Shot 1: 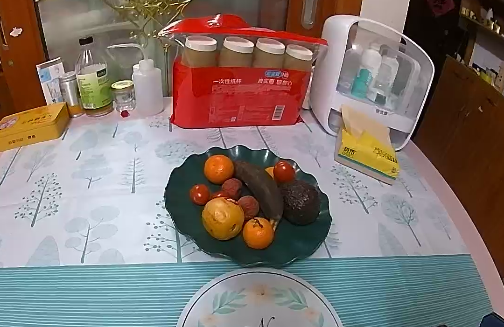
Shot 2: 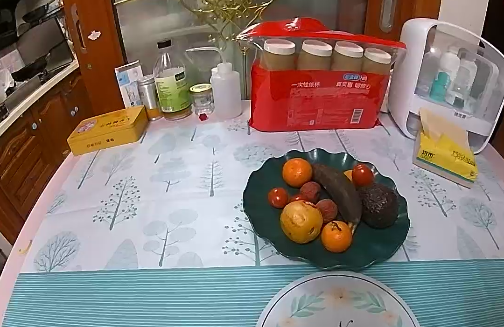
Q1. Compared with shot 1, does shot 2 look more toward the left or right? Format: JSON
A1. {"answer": "left"}

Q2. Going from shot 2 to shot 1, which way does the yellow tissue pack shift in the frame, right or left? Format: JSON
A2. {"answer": "left"}

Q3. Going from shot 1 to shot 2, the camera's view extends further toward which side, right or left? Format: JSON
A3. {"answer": "left"}

